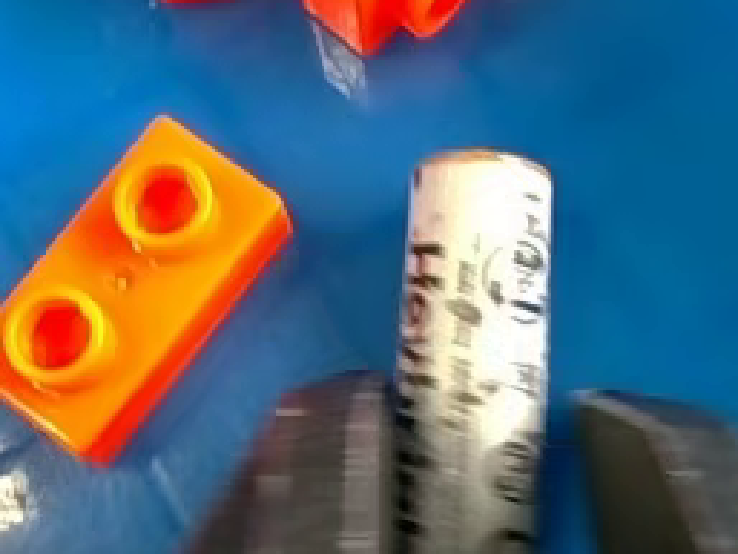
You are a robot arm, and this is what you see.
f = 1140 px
> 3 cm wide hole, the orange block at (122,299) pass or not
Yes
> Sanity check: how long is the orange block at (122,299) really (centimeters)? Number only.
3
